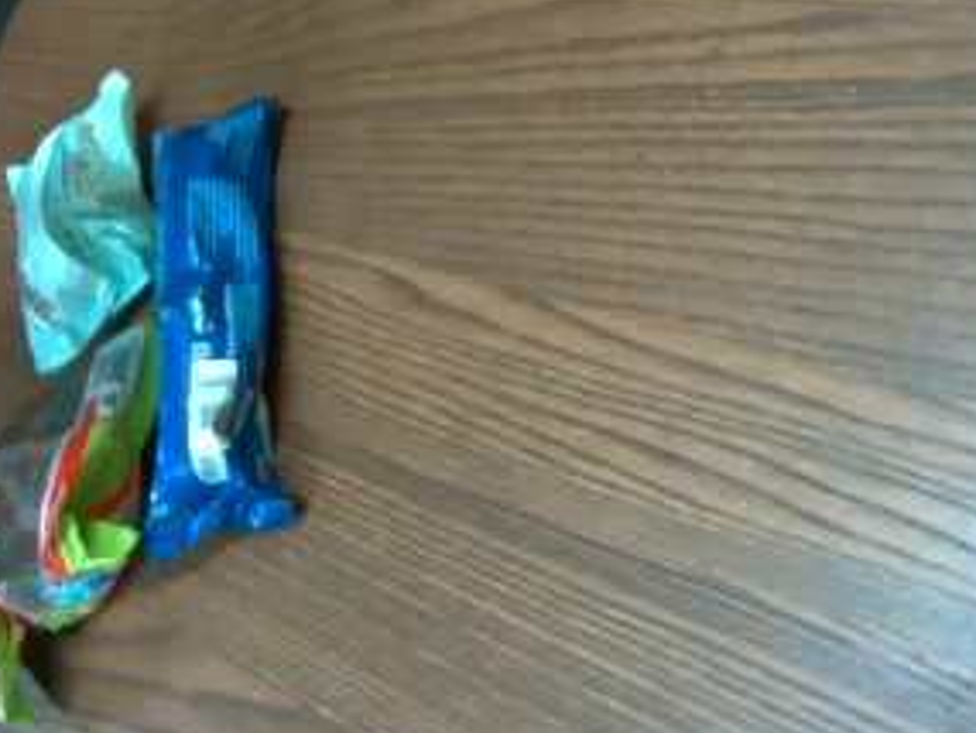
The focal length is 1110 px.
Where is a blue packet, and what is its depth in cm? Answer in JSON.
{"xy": [210, 494], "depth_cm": 40.7}
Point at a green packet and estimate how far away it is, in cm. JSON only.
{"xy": [22, 529], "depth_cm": 41.8}
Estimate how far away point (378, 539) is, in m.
0.400
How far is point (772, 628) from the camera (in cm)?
32.3
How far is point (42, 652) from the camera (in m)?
0.467
